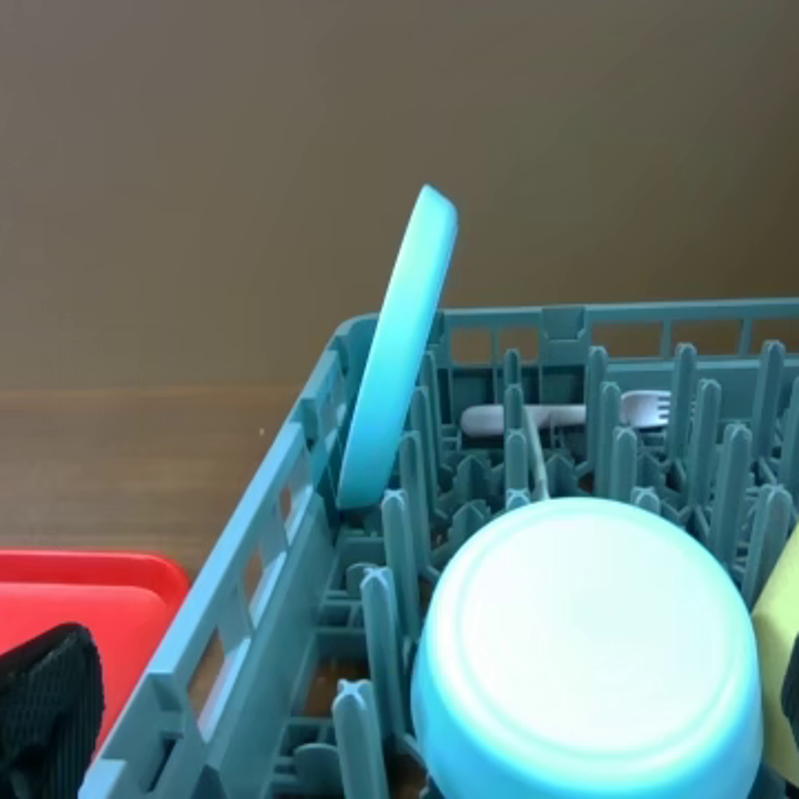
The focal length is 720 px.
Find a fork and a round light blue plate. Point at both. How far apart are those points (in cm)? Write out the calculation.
Fork: pixel (644, 407), depth ~ 49.2 cm
Round light blue plate: pixel (429, 243), depth ~ 32.6 cm
Difference across the image ~ 16.3 cm
Depth difference = 49.2 - 32.6 = 16.6 cm
Total distance = sqrt(difference across the image**2 + depth difference**2) = sqrt(16.3**2 + 16.6**2) = 23.3 cm
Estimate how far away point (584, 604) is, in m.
0.22
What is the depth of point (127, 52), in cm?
53.9
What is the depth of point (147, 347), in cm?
64.2
